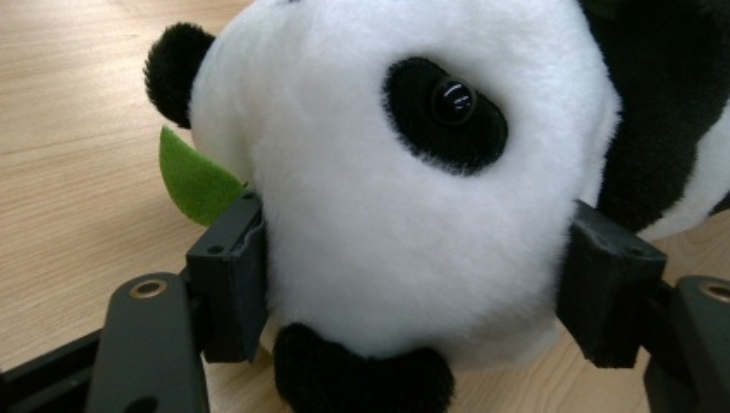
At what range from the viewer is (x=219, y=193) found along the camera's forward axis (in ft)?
0.35

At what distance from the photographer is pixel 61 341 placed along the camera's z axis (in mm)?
113

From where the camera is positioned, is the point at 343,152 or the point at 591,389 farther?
the point at 591,389

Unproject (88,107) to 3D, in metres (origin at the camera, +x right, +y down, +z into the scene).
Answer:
(-0.128, -0.046, 0.171)

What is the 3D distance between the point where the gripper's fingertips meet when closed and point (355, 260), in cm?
4.4

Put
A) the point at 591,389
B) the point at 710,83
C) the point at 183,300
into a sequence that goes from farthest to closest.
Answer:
1. the point at 591,389
2. the point at 710,83
3. the point at 183,300

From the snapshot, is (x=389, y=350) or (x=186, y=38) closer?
(x=389, y=350)

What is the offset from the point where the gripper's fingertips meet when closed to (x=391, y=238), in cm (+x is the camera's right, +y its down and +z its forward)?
(-0.5, 0.4, -4.4)

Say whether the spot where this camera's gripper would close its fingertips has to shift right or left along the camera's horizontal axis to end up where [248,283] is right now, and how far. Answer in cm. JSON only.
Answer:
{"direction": "left", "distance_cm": 3.2}

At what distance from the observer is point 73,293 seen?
0.401 ft

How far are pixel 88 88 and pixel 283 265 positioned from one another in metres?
0.17

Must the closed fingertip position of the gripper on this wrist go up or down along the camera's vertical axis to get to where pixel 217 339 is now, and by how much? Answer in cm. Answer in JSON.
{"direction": "down", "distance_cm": 2.3}

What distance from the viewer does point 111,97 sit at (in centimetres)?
17.9

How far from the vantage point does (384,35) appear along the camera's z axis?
6.8 cm

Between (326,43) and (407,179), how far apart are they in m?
0.03

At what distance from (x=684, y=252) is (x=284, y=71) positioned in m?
0.24

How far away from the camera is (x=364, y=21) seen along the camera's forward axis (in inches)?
2.67

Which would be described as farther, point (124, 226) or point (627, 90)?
point (124, 226)

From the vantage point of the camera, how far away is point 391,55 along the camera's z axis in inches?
2.67

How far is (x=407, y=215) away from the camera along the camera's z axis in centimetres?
6.7

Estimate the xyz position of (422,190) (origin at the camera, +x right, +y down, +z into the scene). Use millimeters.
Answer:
(10, -3, 67)

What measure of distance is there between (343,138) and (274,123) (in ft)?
0.06

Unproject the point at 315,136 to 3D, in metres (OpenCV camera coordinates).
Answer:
(-0.009, -0.013, 0.069)

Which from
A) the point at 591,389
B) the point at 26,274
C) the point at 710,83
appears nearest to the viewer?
the point at 710,83

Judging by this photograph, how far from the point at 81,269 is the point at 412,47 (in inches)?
5.18

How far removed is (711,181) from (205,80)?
0.13m

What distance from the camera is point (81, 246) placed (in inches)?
5.20
